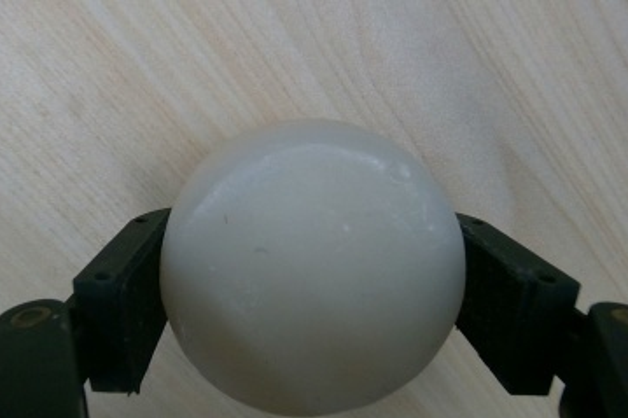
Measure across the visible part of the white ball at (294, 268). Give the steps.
True size ≈ 6.2 cm
Endpoints: (161, 268), (464, 268)
Size in pixels = 464 − 161 = 303 px
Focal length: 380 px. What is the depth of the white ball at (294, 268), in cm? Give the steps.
Distance from the camera = focal length × true size ÷ size in pixels = 380 × 6.2 ÷ 303 = 7.8 cm
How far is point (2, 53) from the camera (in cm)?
10.0
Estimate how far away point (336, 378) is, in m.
0.078
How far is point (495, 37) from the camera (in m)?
0.107
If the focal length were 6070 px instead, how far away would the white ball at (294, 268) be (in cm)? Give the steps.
Distance from the camera = focal length × true size ÷ size in pixels = 6070 × 6.2 ÷ 303 = 124.2 cm
